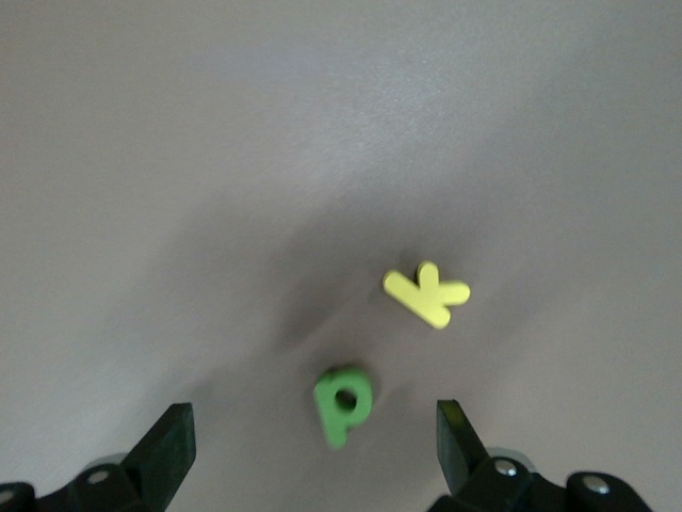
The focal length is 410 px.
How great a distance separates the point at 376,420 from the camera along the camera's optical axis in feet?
0.635

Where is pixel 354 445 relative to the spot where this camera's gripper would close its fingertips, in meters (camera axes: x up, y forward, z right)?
(-0.029, 0.032, 0.016)

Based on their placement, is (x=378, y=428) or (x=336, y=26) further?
(x=378, y=428)

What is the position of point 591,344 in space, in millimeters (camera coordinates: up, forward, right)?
(-40, 189, 115)

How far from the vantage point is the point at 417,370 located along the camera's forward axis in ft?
0.624

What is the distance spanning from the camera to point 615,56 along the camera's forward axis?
0.563 ft

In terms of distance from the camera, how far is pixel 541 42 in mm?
171

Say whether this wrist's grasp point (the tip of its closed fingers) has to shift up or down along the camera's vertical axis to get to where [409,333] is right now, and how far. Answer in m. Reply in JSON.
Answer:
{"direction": "up", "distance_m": 0.025}

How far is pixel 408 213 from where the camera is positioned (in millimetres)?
180

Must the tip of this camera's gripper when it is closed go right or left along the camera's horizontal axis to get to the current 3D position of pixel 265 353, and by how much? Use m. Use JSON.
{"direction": "left", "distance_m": 0.025}

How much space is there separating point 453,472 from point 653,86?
0.577 feet

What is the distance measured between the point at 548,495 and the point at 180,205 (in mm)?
166

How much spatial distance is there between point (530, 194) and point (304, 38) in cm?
11.7

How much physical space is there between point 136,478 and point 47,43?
0.174 m

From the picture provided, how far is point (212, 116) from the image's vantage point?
6.86 inches

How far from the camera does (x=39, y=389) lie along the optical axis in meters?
0.191

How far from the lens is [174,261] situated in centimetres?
18.3

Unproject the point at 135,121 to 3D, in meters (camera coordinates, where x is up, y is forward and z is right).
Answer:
(0.058, 0.174, -0.088)

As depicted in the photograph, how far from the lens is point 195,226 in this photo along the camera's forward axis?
0.593 feet

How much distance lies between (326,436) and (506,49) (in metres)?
0.189

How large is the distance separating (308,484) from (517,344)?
12.0 cm

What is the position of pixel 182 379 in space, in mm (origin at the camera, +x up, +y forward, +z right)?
(-56, 190, -74)

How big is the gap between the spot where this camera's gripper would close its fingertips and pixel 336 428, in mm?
29

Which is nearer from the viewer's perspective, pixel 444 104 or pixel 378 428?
pixel 444 104
